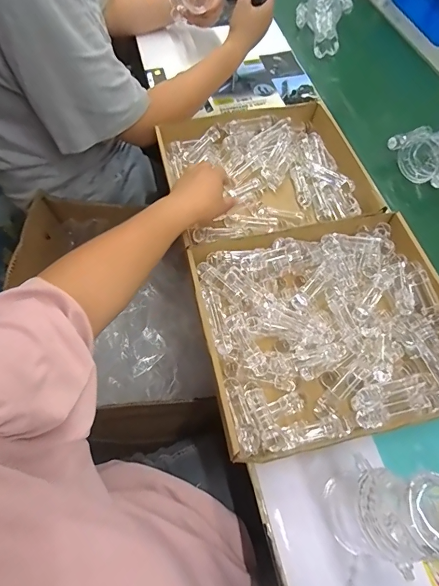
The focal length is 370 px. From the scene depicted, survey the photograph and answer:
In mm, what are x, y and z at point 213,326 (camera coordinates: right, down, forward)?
(-8, 42, 476)

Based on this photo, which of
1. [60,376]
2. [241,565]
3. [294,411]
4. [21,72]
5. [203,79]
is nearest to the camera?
[60,376]

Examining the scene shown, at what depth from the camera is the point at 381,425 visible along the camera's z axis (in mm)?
414

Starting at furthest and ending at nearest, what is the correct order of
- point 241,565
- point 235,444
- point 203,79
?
point 203,79 > point 241,565 > point 235,444

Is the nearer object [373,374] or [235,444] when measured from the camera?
[235,444]

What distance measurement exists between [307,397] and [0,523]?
13.13 inches

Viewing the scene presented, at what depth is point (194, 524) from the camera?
1.536 feet

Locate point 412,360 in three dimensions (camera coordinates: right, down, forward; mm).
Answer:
(249, 87, 484)

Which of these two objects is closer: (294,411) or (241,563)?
(294,411)

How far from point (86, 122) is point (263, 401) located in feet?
1.667

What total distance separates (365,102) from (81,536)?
89.0 centimetres

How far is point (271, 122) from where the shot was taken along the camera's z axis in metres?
0.669

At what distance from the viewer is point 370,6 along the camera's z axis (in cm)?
99.1

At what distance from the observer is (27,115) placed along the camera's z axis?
2.093 ft

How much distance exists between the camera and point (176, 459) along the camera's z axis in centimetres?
55.8

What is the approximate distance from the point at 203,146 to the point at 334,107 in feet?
1.122

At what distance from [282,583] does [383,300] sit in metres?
0.354

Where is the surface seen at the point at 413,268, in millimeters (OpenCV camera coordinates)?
(261, -33, 506)

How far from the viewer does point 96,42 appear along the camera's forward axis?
1.809ft

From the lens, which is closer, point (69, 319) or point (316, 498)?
point (69, 319)

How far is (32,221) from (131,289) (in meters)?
0.444

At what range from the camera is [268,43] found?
1115 mm

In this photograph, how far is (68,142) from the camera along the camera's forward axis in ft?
2.053
